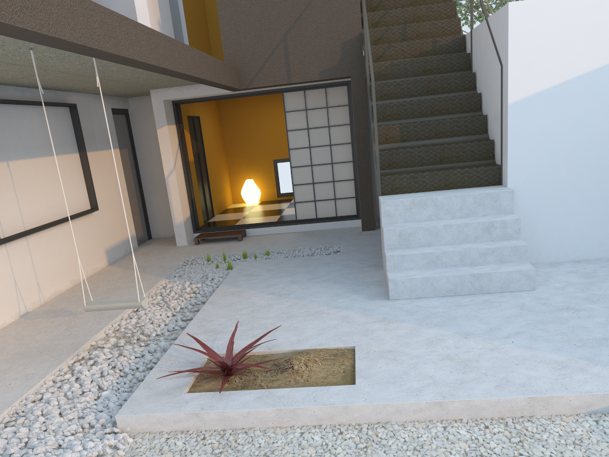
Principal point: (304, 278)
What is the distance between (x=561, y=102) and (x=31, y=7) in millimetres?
4042

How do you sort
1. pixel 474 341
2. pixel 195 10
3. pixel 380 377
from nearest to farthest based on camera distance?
1. pixel 380 377
2. pixel 474 341
3. pixel 195 10

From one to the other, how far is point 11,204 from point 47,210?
0.59 meters

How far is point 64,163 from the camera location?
6.07 m

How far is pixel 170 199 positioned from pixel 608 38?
5.54 metres

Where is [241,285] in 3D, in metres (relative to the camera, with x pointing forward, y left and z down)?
(5.21, 0.62, 0.07)

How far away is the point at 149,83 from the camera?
247 inches

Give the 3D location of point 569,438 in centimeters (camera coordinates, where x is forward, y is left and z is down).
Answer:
(251, -127, 77)

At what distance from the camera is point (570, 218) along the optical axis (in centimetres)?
476

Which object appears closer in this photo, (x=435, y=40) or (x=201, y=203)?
(x=435, y=40)

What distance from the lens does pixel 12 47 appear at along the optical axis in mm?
3414

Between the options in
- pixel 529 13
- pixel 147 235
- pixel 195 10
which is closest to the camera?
pixel 529 13

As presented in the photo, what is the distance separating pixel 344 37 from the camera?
21.1ft

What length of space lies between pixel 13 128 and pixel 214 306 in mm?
2765

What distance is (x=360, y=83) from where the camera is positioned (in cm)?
658

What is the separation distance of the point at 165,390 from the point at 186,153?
536 cm

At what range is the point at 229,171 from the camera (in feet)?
34.5

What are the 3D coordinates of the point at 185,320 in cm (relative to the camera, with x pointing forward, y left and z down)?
(471, 107, 38)

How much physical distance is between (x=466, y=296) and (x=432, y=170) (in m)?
1.41

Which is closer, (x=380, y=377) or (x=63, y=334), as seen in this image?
(x=380, y=377)

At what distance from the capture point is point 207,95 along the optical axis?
720 centimetres

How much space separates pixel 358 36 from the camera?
6.43 metres

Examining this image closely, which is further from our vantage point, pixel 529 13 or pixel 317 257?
pixel 317 257
